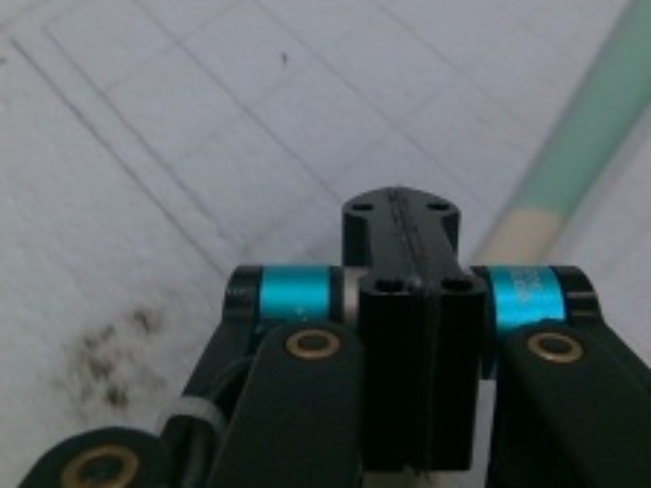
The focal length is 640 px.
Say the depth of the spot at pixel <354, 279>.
8.1 cm
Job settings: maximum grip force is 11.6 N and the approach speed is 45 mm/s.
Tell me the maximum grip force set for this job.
The maximum grip force is 11.6 N.
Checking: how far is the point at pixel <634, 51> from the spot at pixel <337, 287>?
9.9 cm
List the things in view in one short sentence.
A black gripper with blue metallic parts, a pale surface with thin lines, some dark smudges, and a green strip with a beige end are in view.
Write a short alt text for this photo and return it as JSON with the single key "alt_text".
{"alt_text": "A black robotic gripper with shiny blue parts above a pale, lined surface with dark smudges and a green and beige strip."}
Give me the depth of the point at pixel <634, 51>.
13.6 cm
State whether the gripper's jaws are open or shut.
Shut together
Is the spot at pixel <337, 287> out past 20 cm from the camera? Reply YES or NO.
NO
